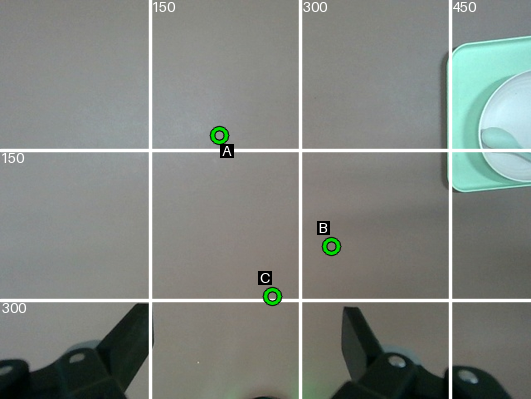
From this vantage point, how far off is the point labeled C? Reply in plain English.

The point labeled C sits about 66.2 cm away.

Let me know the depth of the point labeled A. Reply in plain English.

That's 60.7 cm.

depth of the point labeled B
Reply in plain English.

Around 64.1 cm.

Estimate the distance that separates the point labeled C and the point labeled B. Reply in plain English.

16.0 cm or so.

